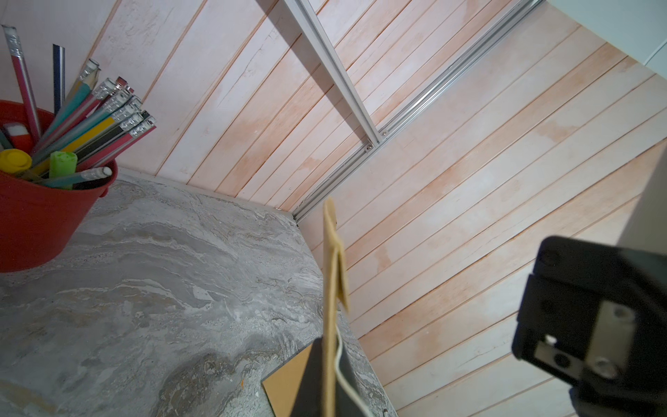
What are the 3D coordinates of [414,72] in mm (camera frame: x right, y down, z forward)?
(245, -371, 659)

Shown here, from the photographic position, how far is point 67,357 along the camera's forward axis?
8.58 inches

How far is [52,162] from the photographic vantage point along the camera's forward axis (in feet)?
0.59

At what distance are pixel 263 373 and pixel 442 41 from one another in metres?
0.83

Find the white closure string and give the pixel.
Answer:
(338, 357)

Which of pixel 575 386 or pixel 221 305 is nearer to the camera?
pixel 575 386

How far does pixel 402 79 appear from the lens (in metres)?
0.65

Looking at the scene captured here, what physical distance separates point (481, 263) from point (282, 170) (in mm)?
602

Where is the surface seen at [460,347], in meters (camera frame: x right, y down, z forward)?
(0.362, 0.341, 0.634)

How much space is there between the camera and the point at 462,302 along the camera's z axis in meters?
0.65

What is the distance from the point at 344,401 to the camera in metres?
0.06

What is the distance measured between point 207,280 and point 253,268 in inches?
4.52

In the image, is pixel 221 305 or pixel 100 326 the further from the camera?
pixel 221 305

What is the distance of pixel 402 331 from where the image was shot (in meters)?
0.70

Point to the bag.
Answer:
(329, 271)

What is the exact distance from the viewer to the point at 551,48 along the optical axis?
623mm

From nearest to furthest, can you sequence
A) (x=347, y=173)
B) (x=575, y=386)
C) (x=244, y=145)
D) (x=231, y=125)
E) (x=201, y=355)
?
1. (x=575, y=386)
2. (x=201, y=355)
3. (x=231, y=125)
4. (x=244, y=145)
5. (x=347, y=173)

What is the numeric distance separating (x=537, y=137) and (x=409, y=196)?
0.35 m

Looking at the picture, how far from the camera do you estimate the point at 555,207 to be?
1.921 ft
